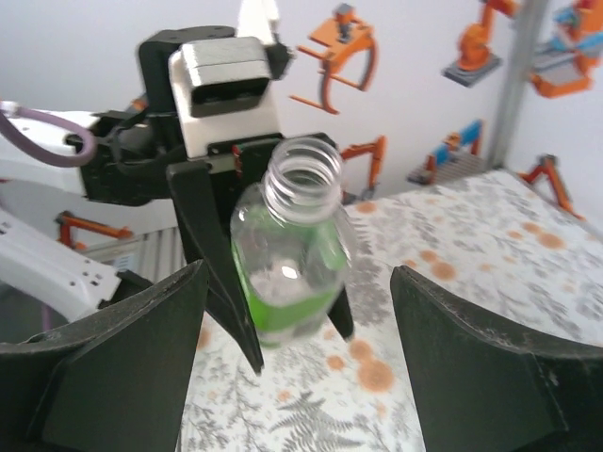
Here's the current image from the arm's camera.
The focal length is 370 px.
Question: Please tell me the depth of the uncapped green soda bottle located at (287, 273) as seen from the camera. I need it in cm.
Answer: It's roughly 16.9 cm from the lens.

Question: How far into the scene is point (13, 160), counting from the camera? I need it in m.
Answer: The depth is 0.298 m.

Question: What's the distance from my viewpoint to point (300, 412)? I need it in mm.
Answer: Looks like 458 mm.

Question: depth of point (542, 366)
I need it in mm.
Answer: Close to 55 mm.

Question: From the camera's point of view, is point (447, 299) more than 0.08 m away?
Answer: Yes

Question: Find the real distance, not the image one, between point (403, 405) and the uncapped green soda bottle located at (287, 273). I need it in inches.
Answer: Approximately 14.5 in.

